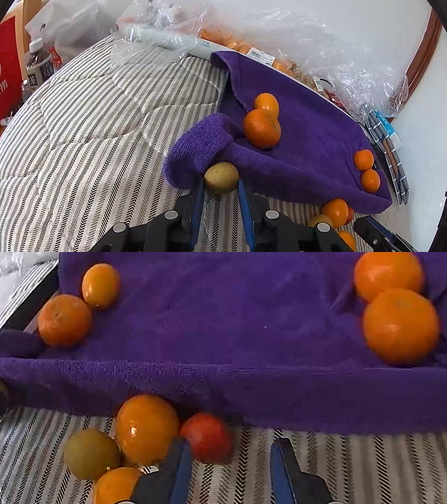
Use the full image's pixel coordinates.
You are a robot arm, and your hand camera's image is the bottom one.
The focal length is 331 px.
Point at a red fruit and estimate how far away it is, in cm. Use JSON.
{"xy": [213, 437], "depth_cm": 13.9}
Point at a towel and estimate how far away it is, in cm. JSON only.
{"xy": [251, 299], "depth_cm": 21.8}
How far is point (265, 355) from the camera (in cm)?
18.3
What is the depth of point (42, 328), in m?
0.210
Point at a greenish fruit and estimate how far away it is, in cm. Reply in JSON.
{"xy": [90, 453], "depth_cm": 14.1}
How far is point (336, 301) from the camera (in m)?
0.193
